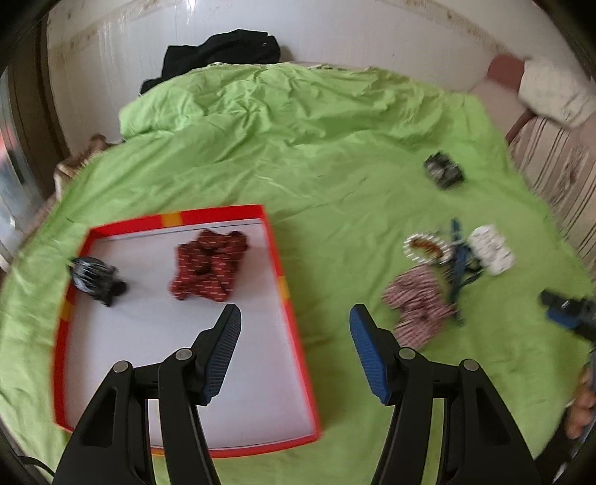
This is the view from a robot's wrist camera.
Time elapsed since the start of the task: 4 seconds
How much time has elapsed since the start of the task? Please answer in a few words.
4 seconds
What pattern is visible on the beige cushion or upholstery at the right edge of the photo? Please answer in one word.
Stripes
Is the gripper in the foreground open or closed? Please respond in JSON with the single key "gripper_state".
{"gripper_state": "open"}
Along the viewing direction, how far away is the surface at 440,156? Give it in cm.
41.3 cm
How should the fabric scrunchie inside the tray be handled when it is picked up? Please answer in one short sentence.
Grasp a fold of its soft fabric gently and lift it straight up.
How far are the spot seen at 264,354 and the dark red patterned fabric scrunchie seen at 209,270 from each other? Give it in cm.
9.7 cm
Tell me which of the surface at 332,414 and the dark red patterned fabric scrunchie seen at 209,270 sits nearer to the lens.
the surface at 332,414
